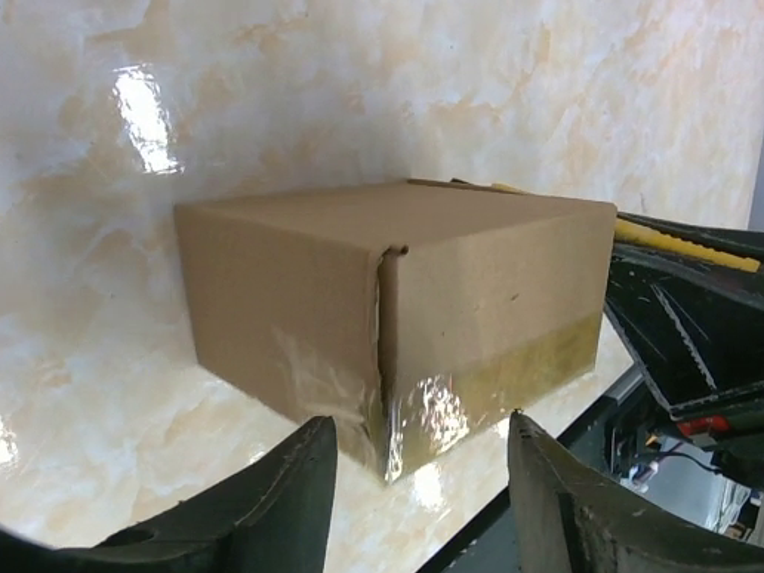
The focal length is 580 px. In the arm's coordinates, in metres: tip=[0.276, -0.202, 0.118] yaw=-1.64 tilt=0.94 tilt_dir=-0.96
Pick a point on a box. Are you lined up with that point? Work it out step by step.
Box: at (378, 311)
Spot straight below the gripper: (415, 428)
Offset right in the picture ≈ -0.011 m
Offset up in the picture ≈ 0.034 m
Picture right, in the arm's axes = (cos(yaw), sin(yaw)) = (cos(-1.64), sin(-1.64)) = (-0.069, -0.998)
Picture up, in the arm's axes = (-sin(yaw), cos(yaw)) = (0.998, -0.069)
Move = offset right × picture right + offset up × picture up = -0.011 × (-0.069, -0.998) + 0.034 × (0.998, -0.069) = (0.035, 0.009) m
New position = tip + move = (0.276, -0.202) + (0.035, 0.009) = (0.311, -0.193) m
Distance to move = √(0.035² + 0.009²) = 0.036 m
Lined up (within 0.02 m)? 0.036 ≥ 0.02, so no
